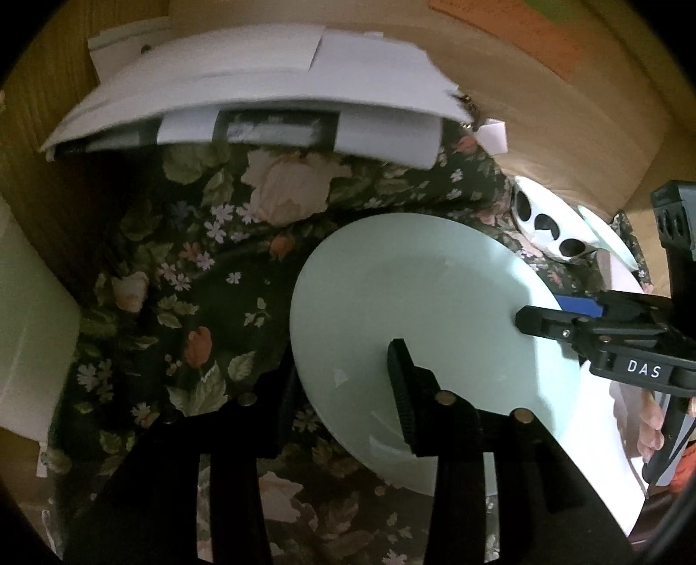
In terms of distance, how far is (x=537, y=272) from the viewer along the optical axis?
0.223 metres

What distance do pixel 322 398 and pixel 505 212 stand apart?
29.8 cm

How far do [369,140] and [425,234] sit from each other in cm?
9.8

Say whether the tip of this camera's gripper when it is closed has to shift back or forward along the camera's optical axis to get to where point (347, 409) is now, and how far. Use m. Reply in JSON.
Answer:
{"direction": "back", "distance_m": 0.039}

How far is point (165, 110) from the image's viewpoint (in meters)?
0.062

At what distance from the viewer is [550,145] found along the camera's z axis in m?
0.256

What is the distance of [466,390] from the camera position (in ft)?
0.387

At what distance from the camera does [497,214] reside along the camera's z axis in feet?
0.875

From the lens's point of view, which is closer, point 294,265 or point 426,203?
point 294,265

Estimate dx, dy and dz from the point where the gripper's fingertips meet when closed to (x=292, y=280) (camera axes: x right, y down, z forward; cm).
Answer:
(-3.5, -3.5, 3.6)

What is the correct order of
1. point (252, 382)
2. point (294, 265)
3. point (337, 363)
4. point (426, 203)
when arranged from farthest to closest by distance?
1. point (426, 203)
2. point (294, 265)
3. point (252, 382)
4. point (337, 363)

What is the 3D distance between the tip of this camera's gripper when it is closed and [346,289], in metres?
0.030

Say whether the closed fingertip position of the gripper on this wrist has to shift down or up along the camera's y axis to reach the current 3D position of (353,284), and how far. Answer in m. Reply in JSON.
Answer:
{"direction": "up", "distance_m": 0.032}

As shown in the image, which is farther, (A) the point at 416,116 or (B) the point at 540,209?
(B) the point at 540,209

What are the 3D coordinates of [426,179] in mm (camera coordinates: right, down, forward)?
(54, -69, 169)

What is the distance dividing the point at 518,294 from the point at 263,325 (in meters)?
0.171

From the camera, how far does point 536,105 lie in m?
0.214

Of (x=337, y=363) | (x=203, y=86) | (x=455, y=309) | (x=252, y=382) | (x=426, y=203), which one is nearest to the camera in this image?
(x=203, y=86)

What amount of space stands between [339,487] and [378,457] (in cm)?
4.5

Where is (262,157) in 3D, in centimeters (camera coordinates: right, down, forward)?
(-4.5, -6.4, 12.5)

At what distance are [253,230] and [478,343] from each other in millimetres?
152

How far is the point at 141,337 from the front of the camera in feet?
0.378

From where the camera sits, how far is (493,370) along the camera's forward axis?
0.127m

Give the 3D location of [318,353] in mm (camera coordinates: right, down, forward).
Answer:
(-12, 30, 105)

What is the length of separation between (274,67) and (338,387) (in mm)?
127

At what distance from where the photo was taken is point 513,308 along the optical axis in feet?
0.513
